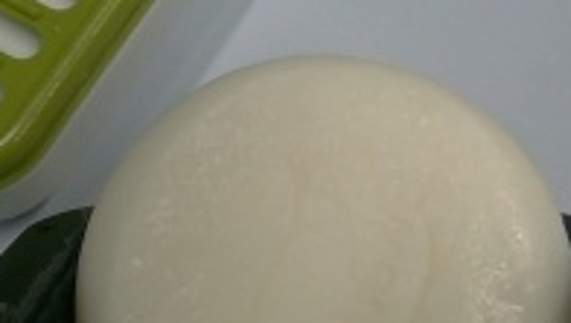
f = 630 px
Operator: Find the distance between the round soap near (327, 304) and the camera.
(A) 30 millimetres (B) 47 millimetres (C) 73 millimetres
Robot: C
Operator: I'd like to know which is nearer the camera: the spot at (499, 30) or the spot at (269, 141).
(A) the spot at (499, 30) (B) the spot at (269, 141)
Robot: B
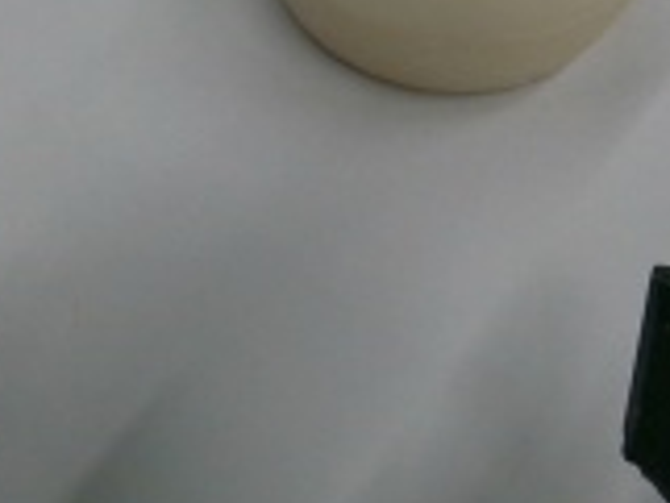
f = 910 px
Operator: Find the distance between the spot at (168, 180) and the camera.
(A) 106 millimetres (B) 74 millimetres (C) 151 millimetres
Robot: C
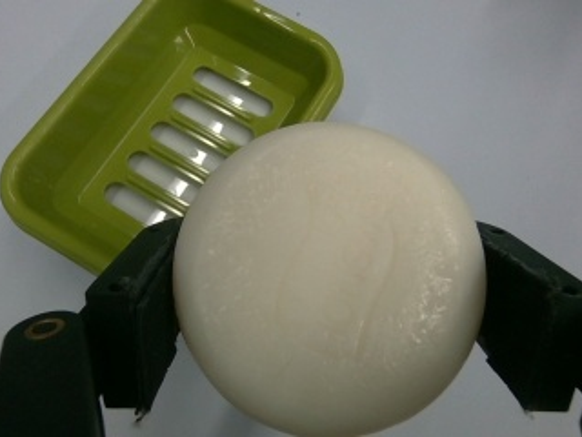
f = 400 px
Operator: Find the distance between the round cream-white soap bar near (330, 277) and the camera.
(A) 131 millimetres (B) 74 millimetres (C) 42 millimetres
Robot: B
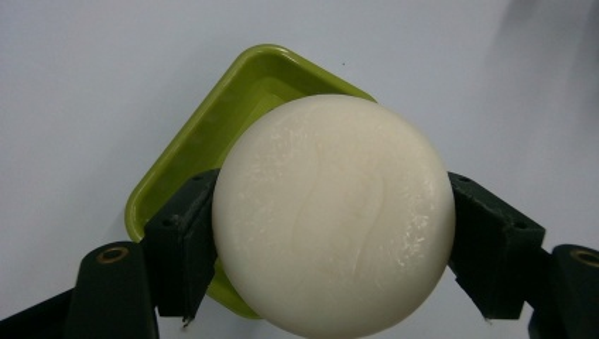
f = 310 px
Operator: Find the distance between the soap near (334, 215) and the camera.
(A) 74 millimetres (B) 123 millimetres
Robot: A
